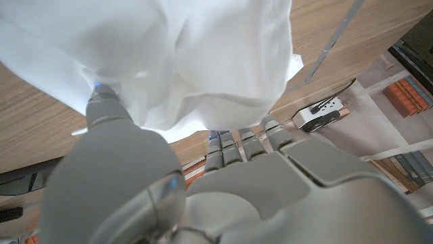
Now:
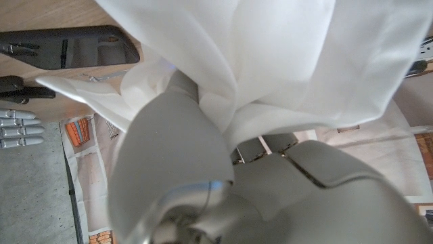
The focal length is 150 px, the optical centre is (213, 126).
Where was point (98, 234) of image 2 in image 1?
out of view
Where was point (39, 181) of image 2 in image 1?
out of view
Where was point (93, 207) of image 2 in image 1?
out of view
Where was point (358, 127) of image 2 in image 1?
hidden
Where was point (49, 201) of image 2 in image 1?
out of view
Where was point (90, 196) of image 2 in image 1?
out of view
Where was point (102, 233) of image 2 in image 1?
out of view
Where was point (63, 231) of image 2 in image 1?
out of view
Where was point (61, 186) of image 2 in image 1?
out of view
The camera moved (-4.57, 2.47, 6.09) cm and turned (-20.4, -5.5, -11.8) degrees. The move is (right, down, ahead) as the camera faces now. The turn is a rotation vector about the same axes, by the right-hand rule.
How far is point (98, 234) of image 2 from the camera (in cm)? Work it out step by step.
Match in image 1: out of view, so can't triangulate
Depth ≈ 69.5 cm
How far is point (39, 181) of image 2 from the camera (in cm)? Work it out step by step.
Match in image 1: out of view, so can't triangulate
Depth ≈ 70.5 cm
